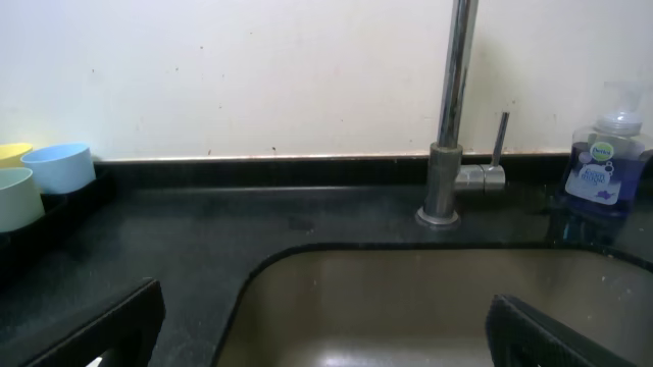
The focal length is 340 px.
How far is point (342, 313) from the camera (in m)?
0.411
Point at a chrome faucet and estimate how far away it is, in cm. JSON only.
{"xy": [452, 177], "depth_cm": 37.8}
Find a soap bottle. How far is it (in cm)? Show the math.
Position in the image: (597, 190)
Endpoints: (592, 215), (628, 82)
Apparent size = sqrt((628 - 592)^2 + (215 - 82)^2) = 138 px
Actual size ≈ 15.9 cm
Distance = focal length * actual size / apparent size = 340 * 15.9 / 138 = 39.2 cm
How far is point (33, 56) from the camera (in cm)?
44.6
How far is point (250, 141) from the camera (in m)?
0.488
